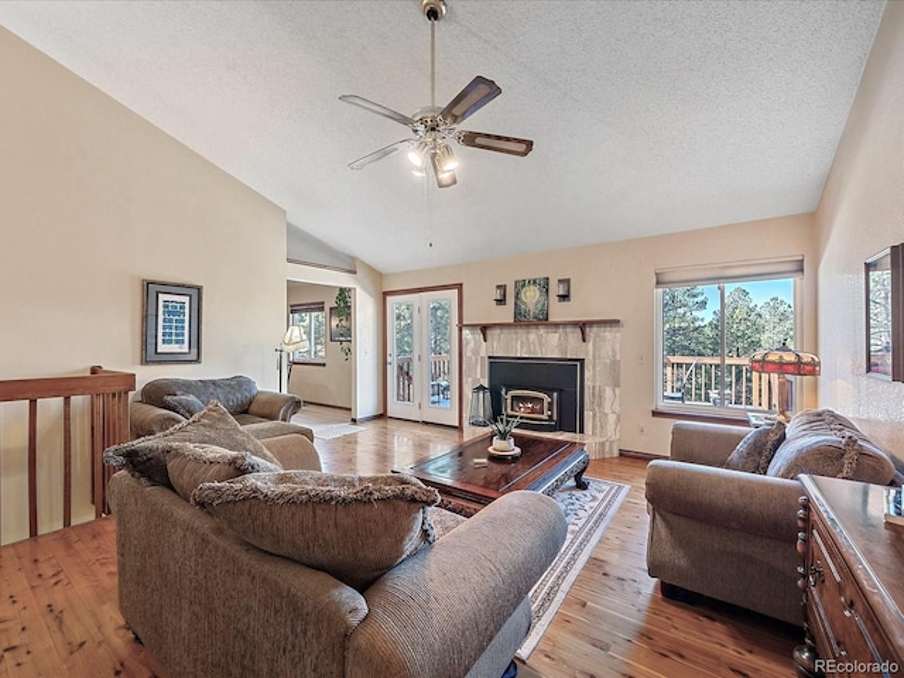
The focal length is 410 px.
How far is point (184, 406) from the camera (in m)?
3.23
